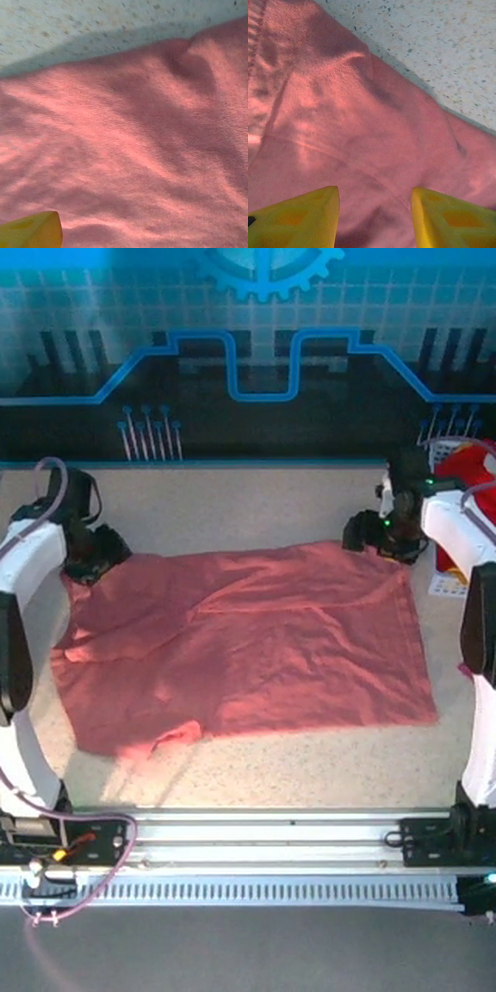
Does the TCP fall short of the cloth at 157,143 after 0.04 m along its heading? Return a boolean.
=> true
